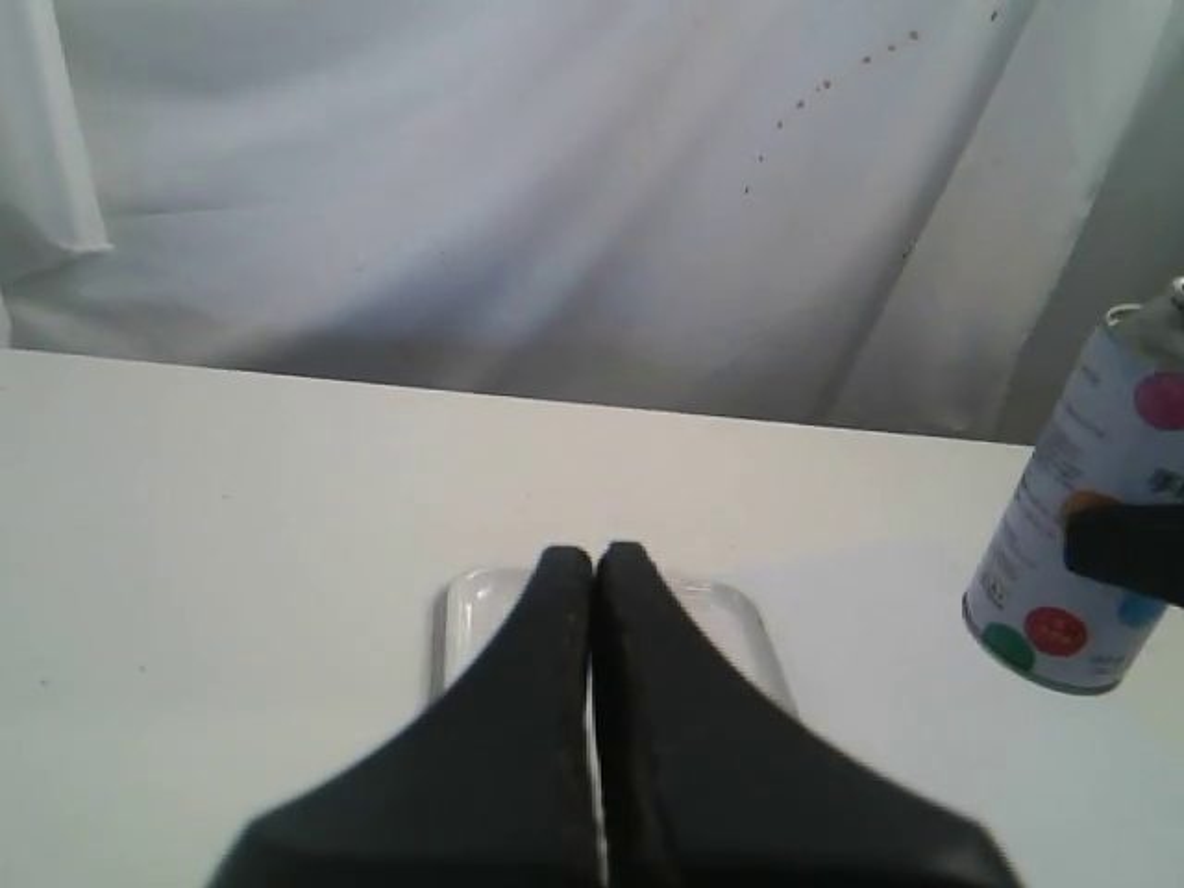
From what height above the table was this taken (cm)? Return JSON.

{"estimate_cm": 38.2}

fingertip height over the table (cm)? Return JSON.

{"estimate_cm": 29.5}

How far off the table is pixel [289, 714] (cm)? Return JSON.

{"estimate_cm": 0.0}

